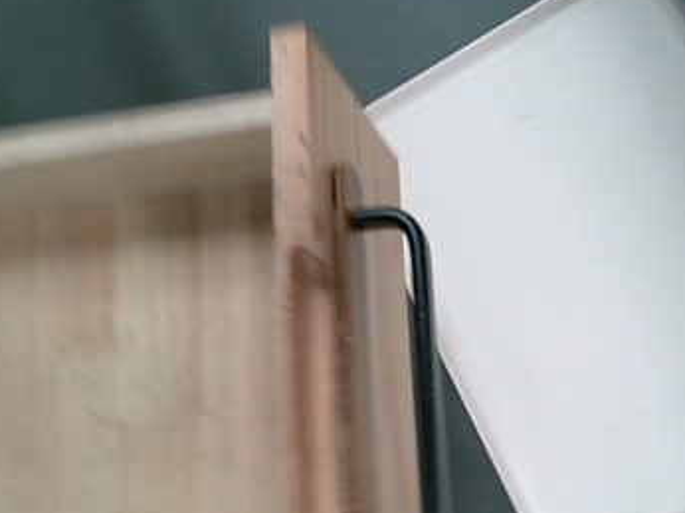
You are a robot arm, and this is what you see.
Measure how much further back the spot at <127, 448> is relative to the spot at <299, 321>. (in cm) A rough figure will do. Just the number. 12
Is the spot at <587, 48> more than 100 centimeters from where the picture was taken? nope
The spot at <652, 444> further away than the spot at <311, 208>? yep
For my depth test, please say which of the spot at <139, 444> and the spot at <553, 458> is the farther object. spot at <553, 458>
